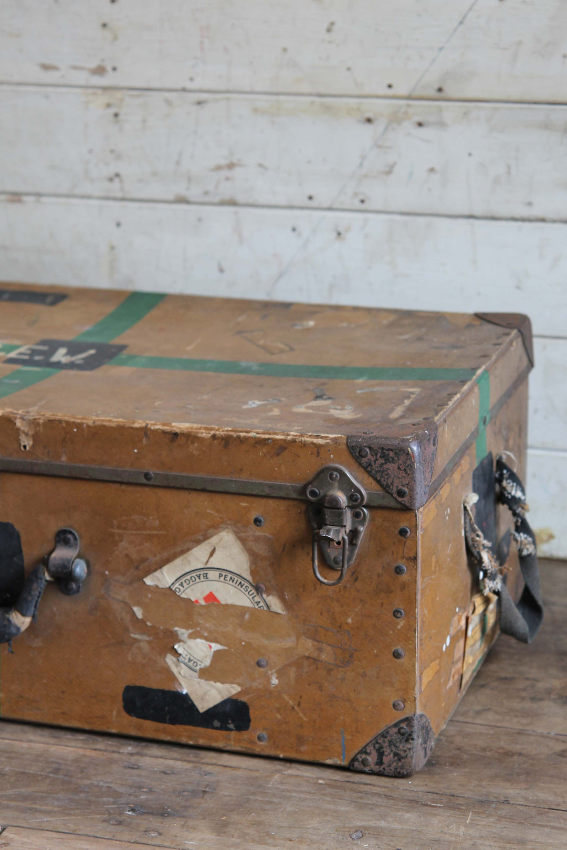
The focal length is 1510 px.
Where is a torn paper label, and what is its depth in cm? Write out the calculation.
Pixel: (215, 574)
Edges: (157, 570), (280, 602)
Apparent size = √((280 - 157)² + (602 - 570)²) = 127 px
True size ≈ 11.4 cm
Depth = focal length · true size / apparent size = 1510 · 11.4 / 127 = 135.5 cm
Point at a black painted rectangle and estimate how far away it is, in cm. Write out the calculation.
Pixel: (184, 709)
Edges: (122, 699), (248, 721)
Apparent size = √((248 - 122)² + (721 - 699)²) = 128 px
True size ≈ 11.8 cm
Depth = focal length · true size / apparent size = 1510 · 11.8 / 128 = 139.2 cm
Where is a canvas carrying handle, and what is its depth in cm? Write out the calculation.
Pixel: (527, 552)
Edges: (496, 459), (524, 643)
Apparent size = √((524 - 496)² + (643 - 459)²) = 186 px
True size ≈ 18.7 cm
Depth = focal length · true size / apparent size = 1510 · 18.7 / 186 = 151.8 cm
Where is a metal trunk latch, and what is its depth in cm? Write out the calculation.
Pixel: (336, 519)
Edges: (336, 466), (336, 584)
Apparent size = 584 - 466 = 118 px
True size ≈ 10.2 cm
Depth = focal length · true size / apparent size = 1510 · 10.2 / 118 = 130.5 cm
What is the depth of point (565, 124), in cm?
171.1
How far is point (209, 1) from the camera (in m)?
1.77
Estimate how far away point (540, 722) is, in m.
1.45
